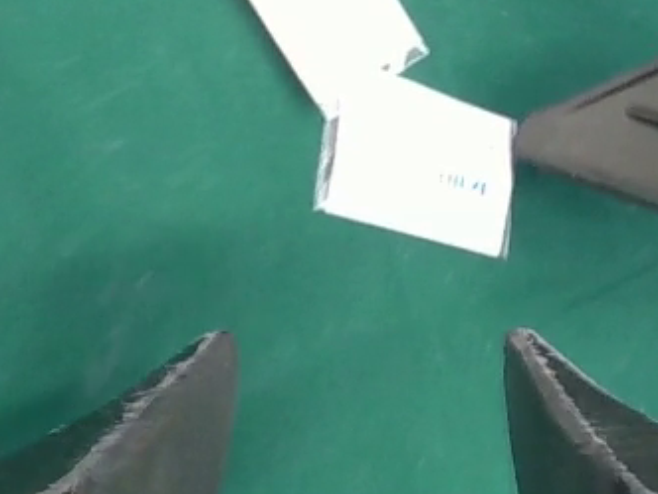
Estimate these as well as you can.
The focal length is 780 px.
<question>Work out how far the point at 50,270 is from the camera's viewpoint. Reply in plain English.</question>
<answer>In camera coordinates, the point at 50,270 has a depth of 18.8 cm.</answer>
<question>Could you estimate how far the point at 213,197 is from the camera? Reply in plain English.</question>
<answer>The distance from the camera to the point at 213,197 is 20.9 cm.</answer>
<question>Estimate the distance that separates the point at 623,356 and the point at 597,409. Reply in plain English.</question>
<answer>The estimated distance from the point at 597,409 to the point at 623,356 is 19.6 cm.</answer>
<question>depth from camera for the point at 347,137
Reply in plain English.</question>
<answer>The point at 347,137 appears at a camera distance of 23.0 cm.</answer>
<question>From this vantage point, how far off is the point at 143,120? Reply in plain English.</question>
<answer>The camera is separated from the point at 143,120 by 20.2 cm.</answer>
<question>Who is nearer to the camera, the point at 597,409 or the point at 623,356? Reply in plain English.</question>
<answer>Between the point at 597,409 and the point at 623,356, the one more in the foreground is the point at 597,409.</answer>
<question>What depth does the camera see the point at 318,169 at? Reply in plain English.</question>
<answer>The z-distance from the camera to the point at 318,169 is 22.5 cm.</answer>
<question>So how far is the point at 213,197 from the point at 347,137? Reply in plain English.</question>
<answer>The real-world distance between the point at 213,197 and the point at 347,137 is approximately 4.6 cm.</answer>
